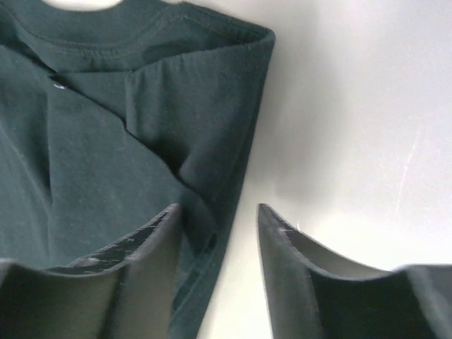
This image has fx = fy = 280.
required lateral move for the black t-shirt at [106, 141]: Left.
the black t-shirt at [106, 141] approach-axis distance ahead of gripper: 4.7 centimetres.
